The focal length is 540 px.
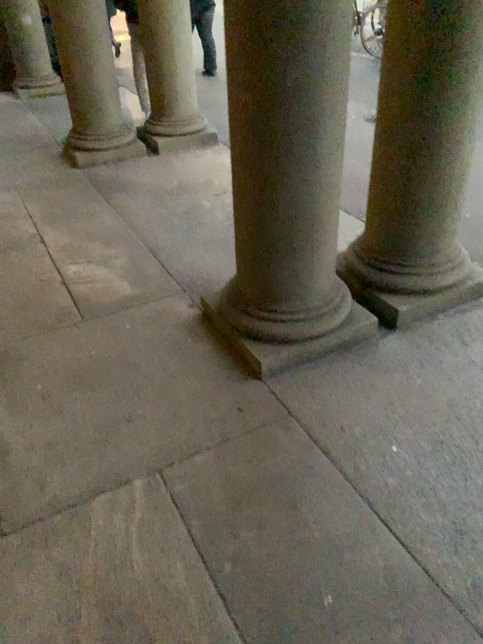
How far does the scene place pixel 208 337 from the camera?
7.70ft

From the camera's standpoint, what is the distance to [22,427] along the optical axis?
1.93m

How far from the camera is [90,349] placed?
2.30 m

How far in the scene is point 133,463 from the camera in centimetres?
177

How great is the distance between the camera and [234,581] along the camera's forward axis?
1.42 meters

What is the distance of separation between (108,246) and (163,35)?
2229mm

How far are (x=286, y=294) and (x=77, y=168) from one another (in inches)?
113

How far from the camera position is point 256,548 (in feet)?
4.93

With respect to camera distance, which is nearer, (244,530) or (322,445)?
(244,530)

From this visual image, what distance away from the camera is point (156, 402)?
6.60 ft

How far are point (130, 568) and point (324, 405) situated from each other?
0.87 m

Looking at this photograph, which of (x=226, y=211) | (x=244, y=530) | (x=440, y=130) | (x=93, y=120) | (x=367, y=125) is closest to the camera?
(x=244, y=530)

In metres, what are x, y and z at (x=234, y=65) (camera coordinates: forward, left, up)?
(1.69, 0.02, 0.79)

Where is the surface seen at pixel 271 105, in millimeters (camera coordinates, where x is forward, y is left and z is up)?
(1714, -100, 671)

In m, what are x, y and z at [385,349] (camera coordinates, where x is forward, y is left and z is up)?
(2.25, -0.61, -0.15)

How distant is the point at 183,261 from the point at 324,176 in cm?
120

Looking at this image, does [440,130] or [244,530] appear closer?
[244,530]

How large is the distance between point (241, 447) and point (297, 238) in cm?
78

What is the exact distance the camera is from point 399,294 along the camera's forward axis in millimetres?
2391

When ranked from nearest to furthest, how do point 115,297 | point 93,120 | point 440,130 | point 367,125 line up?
1. point 440,130
2. point 367,125
3. point 115,297
4. point 93,120

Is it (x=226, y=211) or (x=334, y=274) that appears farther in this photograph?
(x=226, y=211)

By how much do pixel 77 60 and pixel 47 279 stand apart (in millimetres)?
2123

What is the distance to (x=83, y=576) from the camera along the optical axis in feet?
4.76
